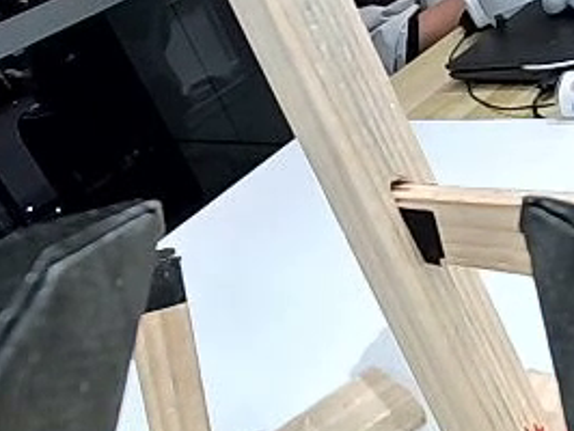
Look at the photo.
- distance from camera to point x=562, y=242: 8.5 cm
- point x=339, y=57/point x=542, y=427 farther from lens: Point x=542, y=427
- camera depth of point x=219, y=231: 60.0 cm
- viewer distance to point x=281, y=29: 19.4 cm
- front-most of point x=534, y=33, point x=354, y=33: Point x=354, y=33
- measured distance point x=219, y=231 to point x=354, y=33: 40.8 cm
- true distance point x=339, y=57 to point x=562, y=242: 13.2 cm
